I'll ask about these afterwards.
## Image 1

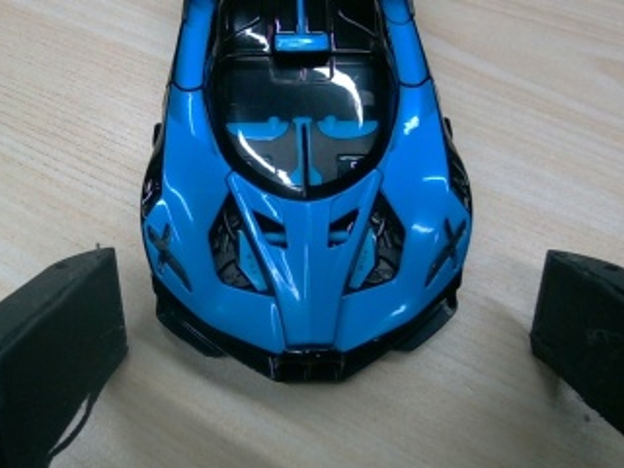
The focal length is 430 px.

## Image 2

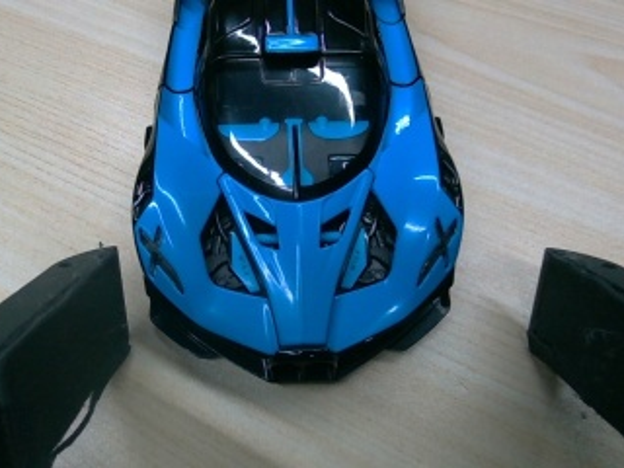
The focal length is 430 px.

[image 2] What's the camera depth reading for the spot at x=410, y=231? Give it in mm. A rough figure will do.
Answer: Approx. 84 mm.
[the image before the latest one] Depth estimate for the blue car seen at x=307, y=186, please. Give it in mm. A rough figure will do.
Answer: Approx. 88 mm.
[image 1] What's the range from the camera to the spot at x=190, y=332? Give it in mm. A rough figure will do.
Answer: Approx. 89 mm.
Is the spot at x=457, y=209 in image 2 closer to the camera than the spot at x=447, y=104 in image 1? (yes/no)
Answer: Yes.
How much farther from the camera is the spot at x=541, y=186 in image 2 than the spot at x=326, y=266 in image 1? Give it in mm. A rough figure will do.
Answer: 37 mm.
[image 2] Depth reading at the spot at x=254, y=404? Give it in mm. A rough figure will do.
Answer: Approx. 90 mm.
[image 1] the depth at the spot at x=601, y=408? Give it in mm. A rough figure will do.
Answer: Approx. 72 mm.
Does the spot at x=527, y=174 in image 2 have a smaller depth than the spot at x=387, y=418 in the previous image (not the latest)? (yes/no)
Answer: No.
